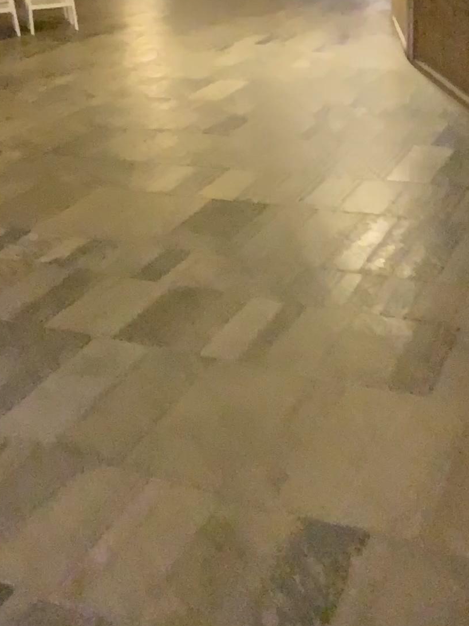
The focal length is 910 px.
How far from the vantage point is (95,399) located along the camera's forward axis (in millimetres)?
2708

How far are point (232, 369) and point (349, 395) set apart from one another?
1.24 ft

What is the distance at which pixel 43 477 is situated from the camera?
2.38m

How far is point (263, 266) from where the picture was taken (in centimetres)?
352

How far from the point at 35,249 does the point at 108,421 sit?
1.40m

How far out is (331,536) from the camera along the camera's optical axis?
2.13 metres

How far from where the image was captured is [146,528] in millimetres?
2185

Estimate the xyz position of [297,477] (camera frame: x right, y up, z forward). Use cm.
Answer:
(16, -41, 234)

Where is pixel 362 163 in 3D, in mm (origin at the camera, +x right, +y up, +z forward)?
(641, 751, 4550)

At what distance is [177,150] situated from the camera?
16.0ft

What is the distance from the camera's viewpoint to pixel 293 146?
484 cm

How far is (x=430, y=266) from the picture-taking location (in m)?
3.46

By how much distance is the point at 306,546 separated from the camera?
210cm

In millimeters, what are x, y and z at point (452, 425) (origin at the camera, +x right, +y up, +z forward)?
(588, -302, 2516)

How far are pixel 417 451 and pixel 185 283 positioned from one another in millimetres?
1285
